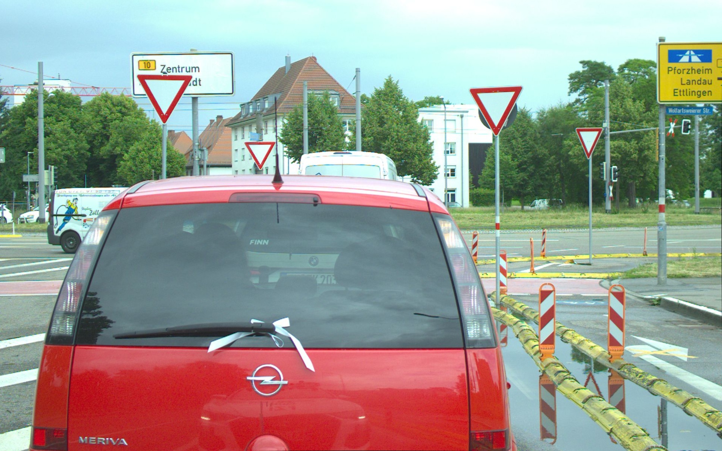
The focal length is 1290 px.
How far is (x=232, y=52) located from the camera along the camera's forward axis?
23.4 m

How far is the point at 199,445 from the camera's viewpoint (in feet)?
12.8

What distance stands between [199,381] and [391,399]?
59 cm

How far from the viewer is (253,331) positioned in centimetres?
395

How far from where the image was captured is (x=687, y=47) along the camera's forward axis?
23.2 meters

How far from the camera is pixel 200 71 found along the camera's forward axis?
2312cm

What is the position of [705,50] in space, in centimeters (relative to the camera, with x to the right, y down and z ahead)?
(625, -304, 2322)

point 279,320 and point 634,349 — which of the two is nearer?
point 279,320

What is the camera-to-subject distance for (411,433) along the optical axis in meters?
3.96

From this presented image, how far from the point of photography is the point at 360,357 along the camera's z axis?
3.91 m

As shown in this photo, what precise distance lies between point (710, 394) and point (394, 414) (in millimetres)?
7161

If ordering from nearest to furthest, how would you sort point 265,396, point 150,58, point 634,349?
point 265,396, point 634,349, point 150,58

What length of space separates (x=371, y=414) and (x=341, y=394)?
0.11 m

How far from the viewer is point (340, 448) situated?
393cm

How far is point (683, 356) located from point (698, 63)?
36.5 feet

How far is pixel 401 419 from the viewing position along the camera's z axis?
395cm

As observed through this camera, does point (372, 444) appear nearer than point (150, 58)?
Yes

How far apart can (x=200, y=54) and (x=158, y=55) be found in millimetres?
758

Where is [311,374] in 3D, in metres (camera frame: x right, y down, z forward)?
(-0.14, 0.47, 3.94)

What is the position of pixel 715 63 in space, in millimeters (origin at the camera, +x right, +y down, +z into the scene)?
(6436, -2819, 23209)

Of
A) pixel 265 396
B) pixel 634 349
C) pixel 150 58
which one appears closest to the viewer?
pixel 265 396

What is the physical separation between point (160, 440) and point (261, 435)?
31 cm
